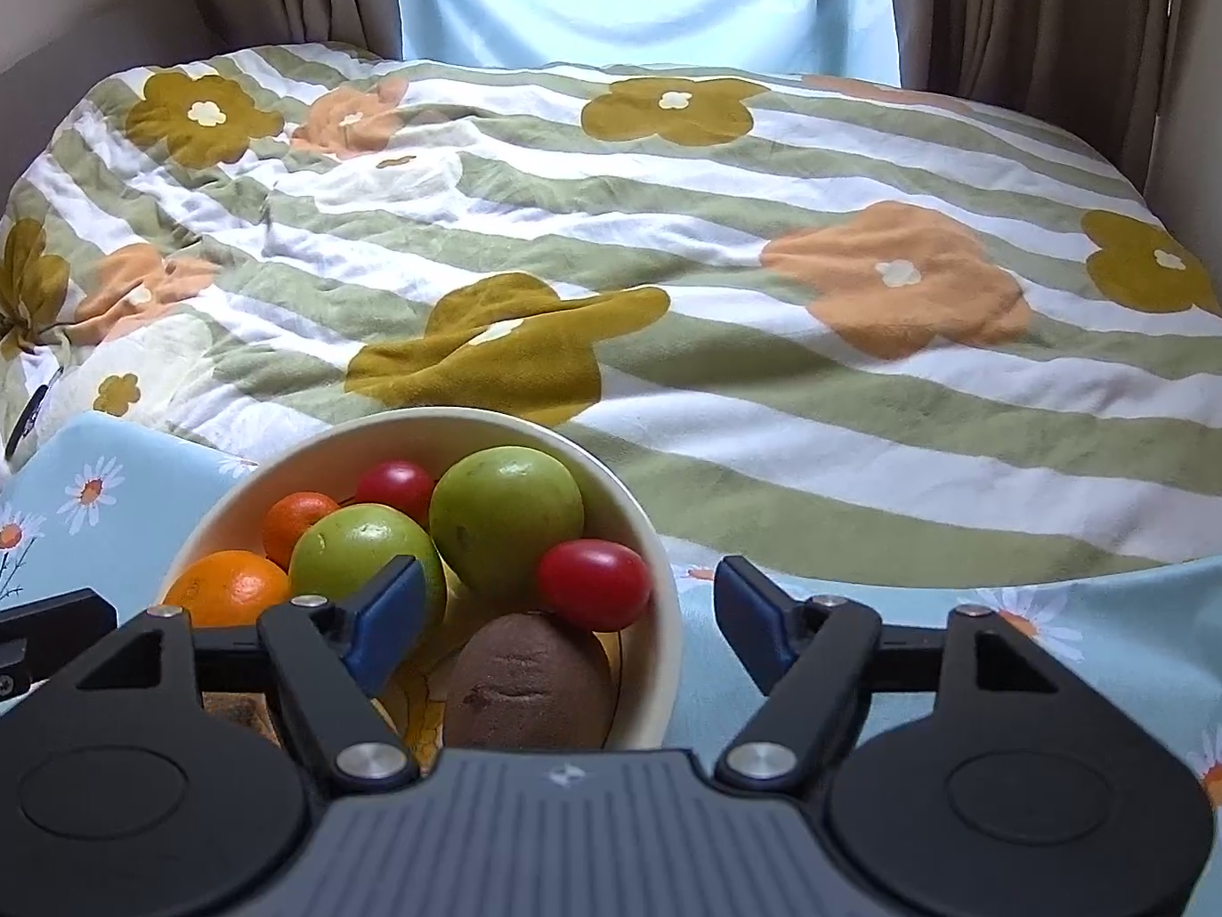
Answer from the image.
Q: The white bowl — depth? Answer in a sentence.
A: The white bowl sits 267 mm from the camera.
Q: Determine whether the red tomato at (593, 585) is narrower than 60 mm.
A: yep
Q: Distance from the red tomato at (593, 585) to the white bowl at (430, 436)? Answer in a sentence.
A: The 3D distance between the white bowl at (430, 436) and the red tomato at (593, 585) comes to 105 mm.
